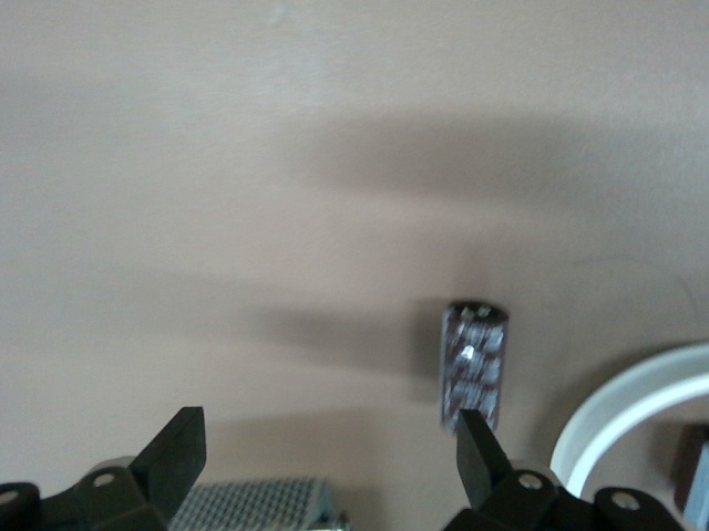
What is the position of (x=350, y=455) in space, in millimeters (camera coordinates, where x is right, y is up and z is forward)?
(-4, -108, 249)

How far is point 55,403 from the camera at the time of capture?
0.259 metres

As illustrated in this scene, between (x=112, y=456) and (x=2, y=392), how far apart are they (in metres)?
0.076

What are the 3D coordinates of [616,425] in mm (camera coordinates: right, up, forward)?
(122, -73, 200)

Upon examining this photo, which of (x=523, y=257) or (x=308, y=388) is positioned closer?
(x=523, y=257)

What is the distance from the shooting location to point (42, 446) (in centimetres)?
27.0

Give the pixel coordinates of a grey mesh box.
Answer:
(249, 505)

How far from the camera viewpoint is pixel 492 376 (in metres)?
0.197

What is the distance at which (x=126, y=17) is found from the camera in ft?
0.616

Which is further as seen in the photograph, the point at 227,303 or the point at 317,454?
the point at 317,454

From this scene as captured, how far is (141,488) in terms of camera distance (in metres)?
0.110

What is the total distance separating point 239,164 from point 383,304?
0.322ft

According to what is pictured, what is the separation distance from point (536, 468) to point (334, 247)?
0.436 feet

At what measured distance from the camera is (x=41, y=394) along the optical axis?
0.845 ft

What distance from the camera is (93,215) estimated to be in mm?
218

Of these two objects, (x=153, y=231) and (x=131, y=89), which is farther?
(x=153, y=231)

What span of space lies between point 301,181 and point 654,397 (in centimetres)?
19.0

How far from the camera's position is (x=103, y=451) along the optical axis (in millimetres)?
267
